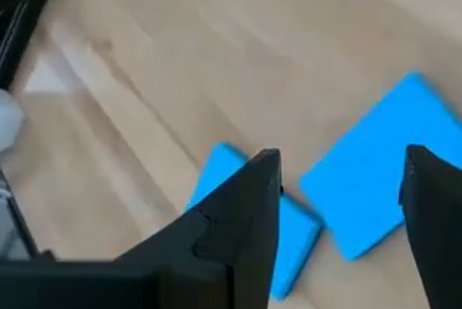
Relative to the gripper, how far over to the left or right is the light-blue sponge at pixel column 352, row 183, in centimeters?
2.5 to the right
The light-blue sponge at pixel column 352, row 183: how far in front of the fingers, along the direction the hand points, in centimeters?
14.5
